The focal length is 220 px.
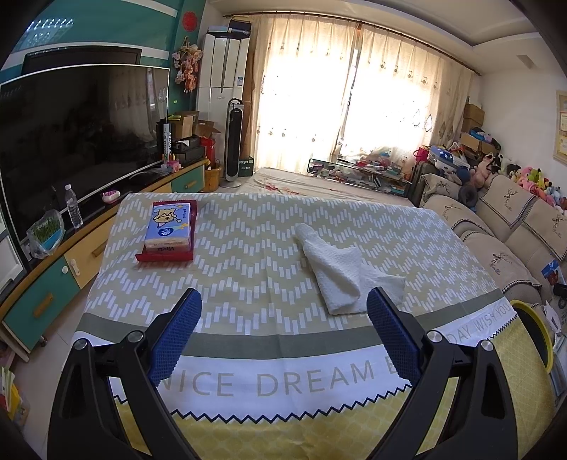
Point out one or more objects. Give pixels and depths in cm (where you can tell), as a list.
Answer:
- patterned tablecloth (248,248): 26.0 cm
- crumpled white paper towel (340,269): 21.4 cm
- TV (78,142)
- blue tissue pack (170,226): 22.8 cm
- water bottle (73,205)

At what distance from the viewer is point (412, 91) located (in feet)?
6.293

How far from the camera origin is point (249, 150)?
8.328 ft

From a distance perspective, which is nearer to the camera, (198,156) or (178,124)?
(178,124)

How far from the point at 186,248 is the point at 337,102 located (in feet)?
8.829

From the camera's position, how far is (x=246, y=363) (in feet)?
0.466

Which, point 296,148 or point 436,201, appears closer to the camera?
point 436,201

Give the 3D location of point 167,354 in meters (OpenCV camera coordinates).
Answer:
(-0.045, 0.047, 0.067)

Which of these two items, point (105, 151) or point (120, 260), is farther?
point (105, 151)

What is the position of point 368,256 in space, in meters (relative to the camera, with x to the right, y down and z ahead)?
(0.118, 0.031, 0.280)

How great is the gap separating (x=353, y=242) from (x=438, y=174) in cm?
228.0

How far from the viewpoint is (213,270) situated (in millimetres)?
223

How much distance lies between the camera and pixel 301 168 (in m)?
2.649

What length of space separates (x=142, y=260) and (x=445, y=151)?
8.755ft

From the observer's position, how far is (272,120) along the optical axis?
98.20 inches

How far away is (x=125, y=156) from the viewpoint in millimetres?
1233

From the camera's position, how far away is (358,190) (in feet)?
7.263

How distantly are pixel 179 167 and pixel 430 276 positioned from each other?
175.6cm
